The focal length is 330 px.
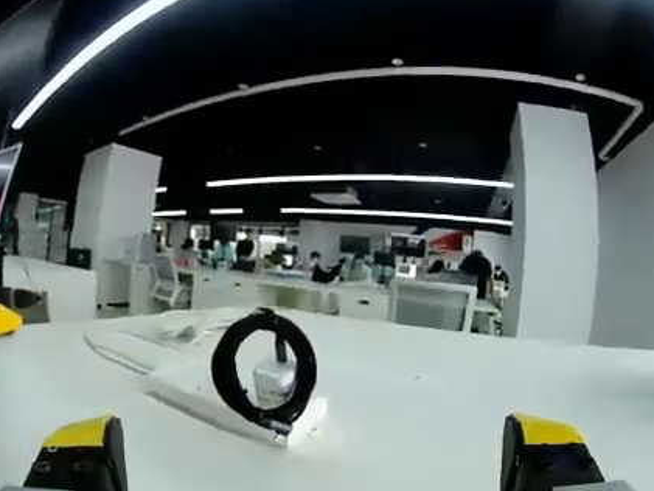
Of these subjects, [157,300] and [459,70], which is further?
[157,300]

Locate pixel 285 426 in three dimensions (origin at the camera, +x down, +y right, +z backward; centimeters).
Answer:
(14.7, -3.4, -23.7)

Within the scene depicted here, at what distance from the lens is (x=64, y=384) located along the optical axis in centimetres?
28.5

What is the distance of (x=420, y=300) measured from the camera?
1.62m

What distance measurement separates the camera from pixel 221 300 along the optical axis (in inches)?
117.89

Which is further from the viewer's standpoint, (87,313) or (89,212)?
(89,212)

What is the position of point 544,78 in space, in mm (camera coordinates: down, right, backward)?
(-1463, 1826, -2060)

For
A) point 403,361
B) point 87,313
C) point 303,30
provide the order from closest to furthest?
1. point 403,361
2. point 87,313
3. point 303,30

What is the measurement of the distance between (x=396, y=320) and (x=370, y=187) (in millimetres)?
3761

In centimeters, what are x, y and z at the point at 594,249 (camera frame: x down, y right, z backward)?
(-4.3, 233.1, -216.8)

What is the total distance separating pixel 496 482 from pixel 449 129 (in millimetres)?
3841

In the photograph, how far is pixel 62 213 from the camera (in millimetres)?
4067

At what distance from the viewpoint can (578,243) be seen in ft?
7.33

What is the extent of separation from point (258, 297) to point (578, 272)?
112.34 inches

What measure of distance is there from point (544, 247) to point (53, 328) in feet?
10.01

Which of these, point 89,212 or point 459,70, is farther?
point 89,212

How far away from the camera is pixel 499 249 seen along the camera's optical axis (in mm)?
4810

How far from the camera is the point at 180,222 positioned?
16.526 ft

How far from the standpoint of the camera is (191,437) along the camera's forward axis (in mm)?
257

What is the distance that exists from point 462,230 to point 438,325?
3.87 meters

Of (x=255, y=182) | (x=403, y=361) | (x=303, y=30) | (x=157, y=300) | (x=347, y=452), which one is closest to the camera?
(x=347, y=452)

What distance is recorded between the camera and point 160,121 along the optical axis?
3.94 meters

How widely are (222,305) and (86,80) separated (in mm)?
3125
